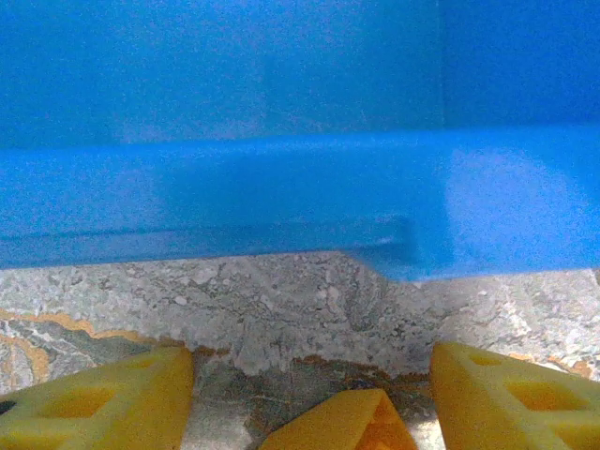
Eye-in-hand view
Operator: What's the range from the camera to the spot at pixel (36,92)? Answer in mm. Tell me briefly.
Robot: The depth of the spot at pixel (36,92) is 89 millimeters.
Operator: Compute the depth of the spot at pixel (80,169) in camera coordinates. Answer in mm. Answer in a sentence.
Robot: From where the picture was taken, the spot at pixel (80,169) is about 37 millimeters away.
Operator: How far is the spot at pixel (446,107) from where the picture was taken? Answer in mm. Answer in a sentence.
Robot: The camera is separated from the spot at pixel (446,107) by 91 millimeters.
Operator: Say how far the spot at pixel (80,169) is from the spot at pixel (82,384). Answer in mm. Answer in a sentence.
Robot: A straight line from the spot at pixel (80,169) to the spot at pixel (82,384) would be 53 millimeters long.
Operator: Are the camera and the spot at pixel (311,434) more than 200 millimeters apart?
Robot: no
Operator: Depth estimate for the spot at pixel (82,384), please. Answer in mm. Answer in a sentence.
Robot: Relative to the camera, the spot at pixel (82,384) sits at a depth of 70 millimeters.
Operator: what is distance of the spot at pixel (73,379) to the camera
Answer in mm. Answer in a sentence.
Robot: The spot at pixel (73,379) lies at roughly 71 millimeters from the camera.
